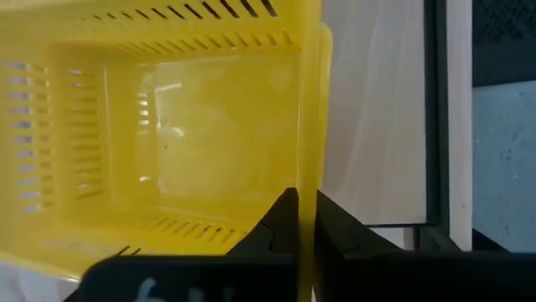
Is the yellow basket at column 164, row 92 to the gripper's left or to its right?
left
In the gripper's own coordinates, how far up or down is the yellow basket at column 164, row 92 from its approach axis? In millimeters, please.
up 28
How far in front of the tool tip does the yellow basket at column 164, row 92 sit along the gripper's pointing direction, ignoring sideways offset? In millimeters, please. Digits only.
91
